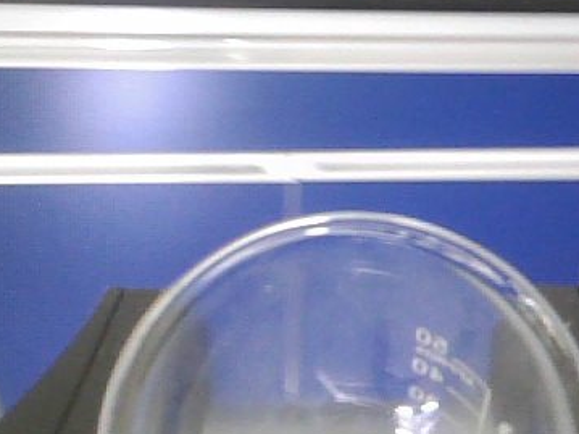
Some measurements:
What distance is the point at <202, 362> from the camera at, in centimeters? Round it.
Around 11cm.
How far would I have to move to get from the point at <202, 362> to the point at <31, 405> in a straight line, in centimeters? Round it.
~2cm
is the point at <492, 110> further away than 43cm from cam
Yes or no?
yes
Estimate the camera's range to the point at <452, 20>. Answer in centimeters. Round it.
Around 78cm.
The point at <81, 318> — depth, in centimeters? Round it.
It's about 103cm away.
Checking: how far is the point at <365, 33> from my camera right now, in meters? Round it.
Depth: 0.79m.
